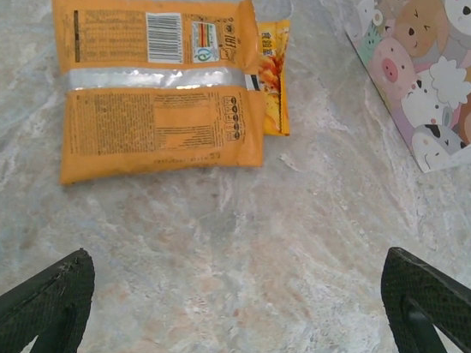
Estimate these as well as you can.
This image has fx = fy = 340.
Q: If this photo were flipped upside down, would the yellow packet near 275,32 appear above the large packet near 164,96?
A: no
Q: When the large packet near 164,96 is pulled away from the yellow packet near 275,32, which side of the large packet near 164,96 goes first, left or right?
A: left
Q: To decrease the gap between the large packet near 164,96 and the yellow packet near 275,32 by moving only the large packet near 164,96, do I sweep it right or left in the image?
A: right
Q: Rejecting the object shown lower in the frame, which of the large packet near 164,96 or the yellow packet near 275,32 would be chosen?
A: the yellow packet
